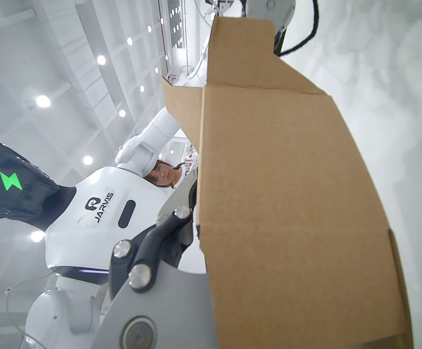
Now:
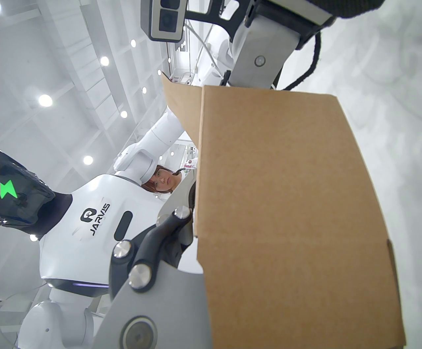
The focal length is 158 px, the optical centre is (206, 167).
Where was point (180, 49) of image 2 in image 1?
[177, 46]
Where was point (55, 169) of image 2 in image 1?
[55, 170]
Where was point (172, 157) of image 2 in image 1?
[172, 155]
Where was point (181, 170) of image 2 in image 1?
[181, 165]
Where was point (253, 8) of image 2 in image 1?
out of view
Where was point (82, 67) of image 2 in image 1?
[79, 67]
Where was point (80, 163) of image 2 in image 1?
[80, 163]
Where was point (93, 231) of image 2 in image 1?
[98, 218]
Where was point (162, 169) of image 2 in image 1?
[162, 164]
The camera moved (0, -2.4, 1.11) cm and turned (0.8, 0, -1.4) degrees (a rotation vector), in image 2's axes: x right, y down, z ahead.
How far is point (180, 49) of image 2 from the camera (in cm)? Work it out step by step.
Same point in image 1: (177, 46)
Lens distortion: small
Without the rotation = (177, 46) rotated by (-0.8, 0, 1.4) degrees = (180, 49)
Disparity in x = 180 − 180 = 0 px, too small to triangulate
Estimated depth ≈ 623.7 cm
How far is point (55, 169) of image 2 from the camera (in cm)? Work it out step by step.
Same point in image 1: (55, 170)
Lens distortion: too large to triangulate
Estimated depth ≈ 364.6 cm
